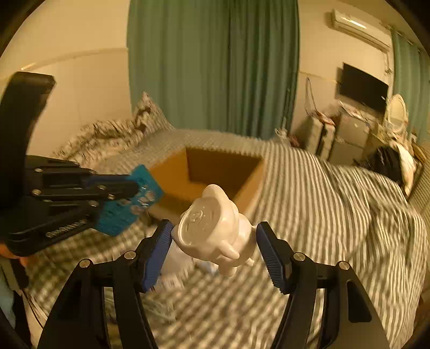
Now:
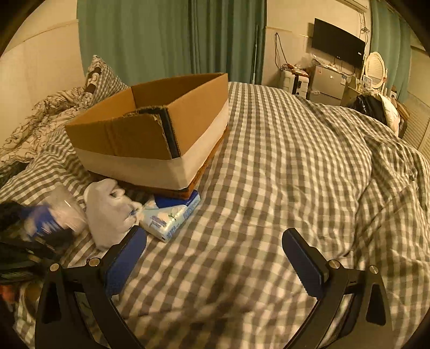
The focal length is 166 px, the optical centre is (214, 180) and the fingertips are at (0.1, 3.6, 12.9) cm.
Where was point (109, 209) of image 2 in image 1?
[176, 255]
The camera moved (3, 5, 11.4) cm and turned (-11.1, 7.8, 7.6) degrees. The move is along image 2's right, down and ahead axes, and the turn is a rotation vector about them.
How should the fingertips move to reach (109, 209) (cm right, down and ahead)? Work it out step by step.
Same point in image 1: (176, 255)
Lens distortion: too large to triangulate
Estimated depth ≈ 15.1 cm
Right of the camera ≈ -11.3 cm
Down from the camera ≈ 3.1 cm
Offset = (right, down, depth) - fingertips = (-11.3, 3.1, 15.1) - (0.1, 3.6, 12.9) = (-11.4, -0.5, 2.2) cm
Would closing now pinch that exact spot? no
